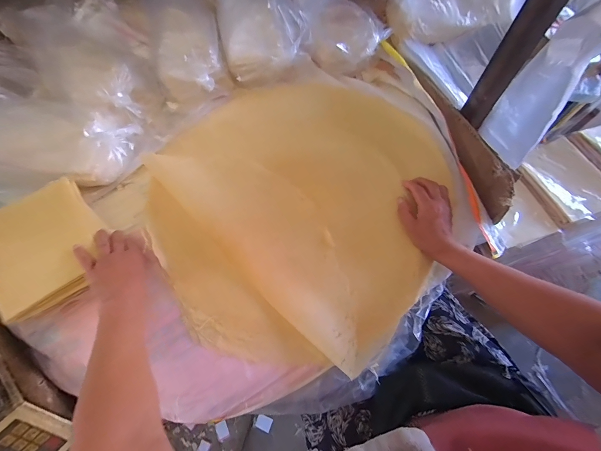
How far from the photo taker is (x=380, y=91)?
0.61 m

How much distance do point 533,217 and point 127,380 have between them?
80.6 centimetres

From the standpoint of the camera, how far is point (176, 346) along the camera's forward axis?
1.337ft

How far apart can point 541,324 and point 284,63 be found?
631 mm

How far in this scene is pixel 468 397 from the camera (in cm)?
37.5

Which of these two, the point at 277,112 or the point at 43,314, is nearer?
the point at 43,314

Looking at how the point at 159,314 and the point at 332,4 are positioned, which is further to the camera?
the point at 332,4

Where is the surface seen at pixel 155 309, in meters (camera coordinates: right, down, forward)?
(-0.227, 0.131, 0.424)

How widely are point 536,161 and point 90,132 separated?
1.00m

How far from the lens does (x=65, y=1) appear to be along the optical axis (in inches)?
25.90

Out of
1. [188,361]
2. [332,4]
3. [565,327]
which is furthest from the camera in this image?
[332,4]

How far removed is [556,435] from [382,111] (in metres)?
0.54

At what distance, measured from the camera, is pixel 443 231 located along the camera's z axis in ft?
1.42

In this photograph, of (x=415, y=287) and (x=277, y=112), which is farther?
(x=277, y=112)

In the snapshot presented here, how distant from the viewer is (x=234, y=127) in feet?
1.95

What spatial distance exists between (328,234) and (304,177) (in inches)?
5.07

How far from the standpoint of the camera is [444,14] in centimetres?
61.7

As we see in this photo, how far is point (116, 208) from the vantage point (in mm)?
522

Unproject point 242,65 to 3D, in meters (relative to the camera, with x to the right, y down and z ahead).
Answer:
(-0.125, -0.344, 0.583)

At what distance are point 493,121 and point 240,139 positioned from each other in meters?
0.51

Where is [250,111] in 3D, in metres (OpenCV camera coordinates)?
(-0.113, -0.259, 0.617)

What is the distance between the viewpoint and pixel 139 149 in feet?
1.84

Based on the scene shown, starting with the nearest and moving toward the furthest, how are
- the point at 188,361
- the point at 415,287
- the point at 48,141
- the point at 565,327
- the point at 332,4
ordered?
the point at 565,327 < the point at 188,361 < the point at 415,287 < the point at 48,141 < the point at 332,4
